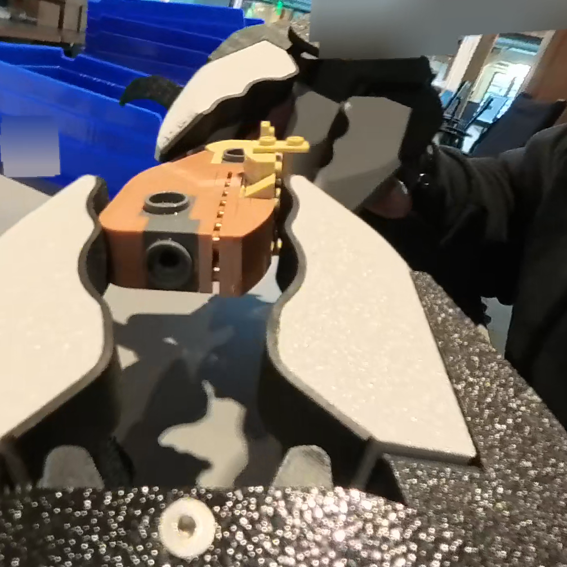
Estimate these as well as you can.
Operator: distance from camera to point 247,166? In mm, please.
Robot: 126 millimetres
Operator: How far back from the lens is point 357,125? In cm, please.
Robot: 18.4 centimetres
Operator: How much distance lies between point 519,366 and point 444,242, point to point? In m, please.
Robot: 0.109 metres
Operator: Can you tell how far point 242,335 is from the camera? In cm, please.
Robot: 31.0 centimetres
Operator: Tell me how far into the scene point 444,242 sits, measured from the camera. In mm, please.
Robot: 401 millimetres
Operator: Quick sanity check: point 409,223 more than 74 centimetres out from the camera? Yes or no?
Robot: No
